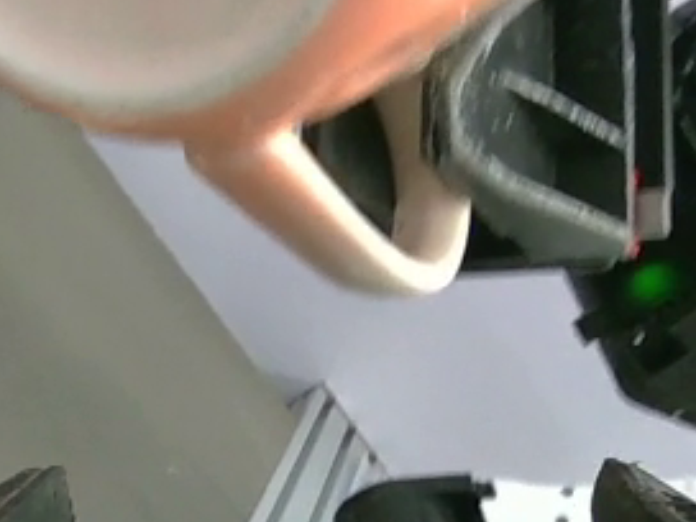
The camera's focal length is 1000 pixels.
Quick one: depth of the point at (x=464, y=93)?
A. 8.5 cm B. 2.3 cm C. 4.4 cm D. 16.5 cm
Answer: D
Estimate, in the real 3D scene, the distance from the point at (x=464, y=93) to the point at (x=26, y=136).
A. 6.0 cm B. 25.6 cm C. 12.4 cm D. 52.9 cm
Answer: D
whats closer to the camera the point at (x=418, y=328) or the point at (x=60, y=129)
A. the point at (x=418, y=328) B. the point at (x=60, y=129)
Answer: B
